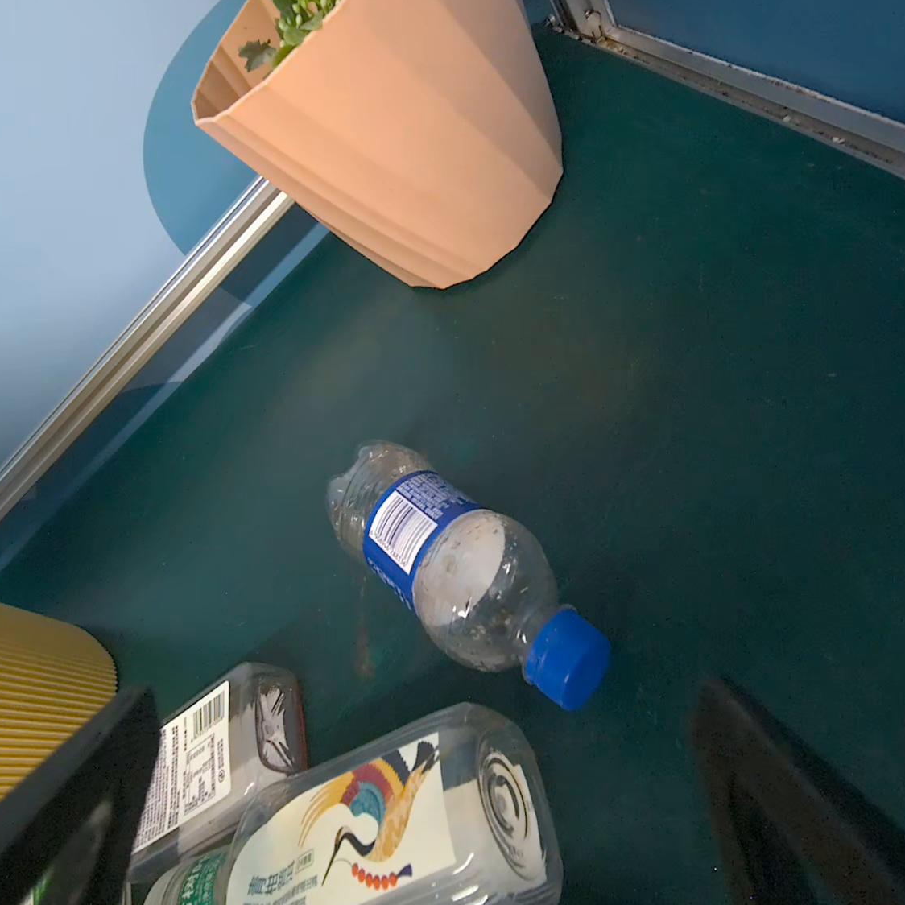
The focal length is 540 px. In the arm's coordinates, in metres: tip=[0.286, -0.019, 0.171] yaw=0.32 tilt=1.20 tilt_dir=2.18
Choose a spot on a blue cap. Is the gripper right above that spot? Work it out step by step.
Blue cap: at (571, 650)
Going straight down, the gripper lands at: (663, 768)
Error right in the picture ≈ -0.012 m
Error up in the picture ≈ 0.033 m
Picture right, in the arm's axes = (cos(yaw), sin(yaw)) = (cos(0.32), sin(0.32)) = (0.949, 0.315)
Picture up, in the arm's axes = (-sin(yaw), cos(yaw)) = (-0.315, 0.949)
Move = error right × picture right + error up × picture up = -0.012 × (0.949, 0.315) + 0.033 × (-0.315, 0.949) = (-0.022, 0.028) m
Target = tip + move = (0.286, -0.019) + (-0.022, 0.028) = (0.264, 0.009) m
Length of the move = √((-0.022)² + 0.028²) = 0.036 m
Lined up (within 0.02 m)? 0.036 ≥ 0.02, so no
